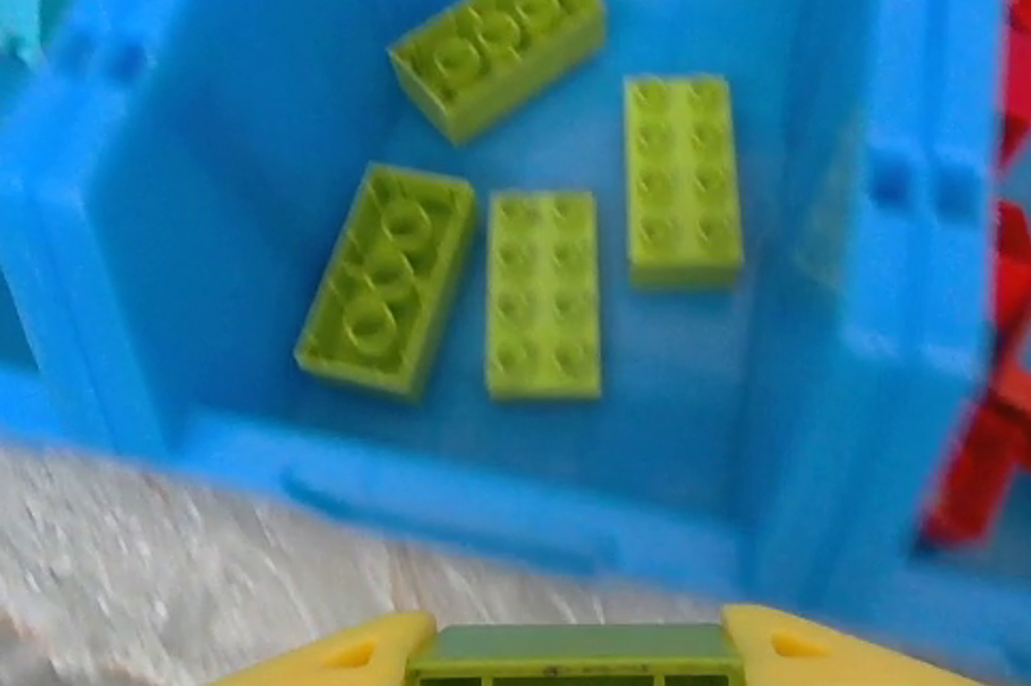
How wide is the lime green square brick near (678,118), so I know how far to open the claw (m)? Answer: Around 0.031 meters.
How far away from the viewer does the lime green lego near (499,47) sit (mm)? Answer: Around 260 millimeters.
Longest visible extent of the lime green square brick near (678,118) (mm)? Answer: Around 65 millimeters.
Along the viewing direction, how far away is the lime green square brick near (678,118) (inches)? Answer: Around 9.9 inches.
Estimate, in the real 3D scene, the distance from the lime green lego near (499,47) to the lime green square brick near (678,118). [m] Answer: Around 0.061 meters.
